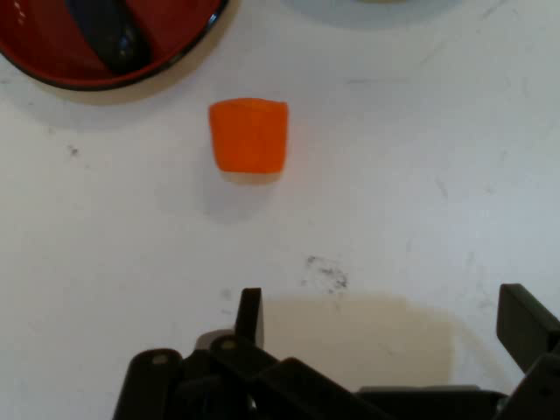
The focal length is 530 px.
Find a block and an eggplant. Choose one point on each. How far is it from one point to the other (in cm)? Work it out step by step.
Block: at (249, 135), depth: about 36.5 cm
Eggplant: at (114, 39), depth: about 40.0 cm
Gap in the image plane: about 12.8 cm
Depth gap = 40.0 - 36.5 = 3.5 cm
Total distance = sqrt(gap in the image plane^2 + depth gap^2) = sqrt(12.8^2 + 3.5^2) = 13.3 cm
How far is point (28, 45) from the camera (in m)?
0.447
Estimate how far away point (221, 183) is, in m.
0.420
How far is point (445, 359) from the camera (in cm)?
37.3
